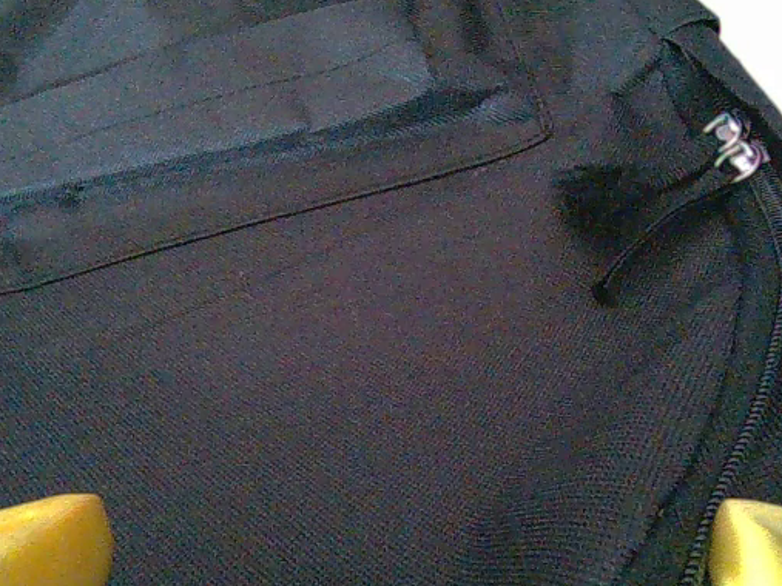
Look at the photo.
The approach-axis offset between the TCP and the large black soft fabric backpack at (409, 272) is 11.5 cm.
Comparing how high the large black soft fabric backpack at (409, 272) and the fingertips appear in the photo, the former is higher.
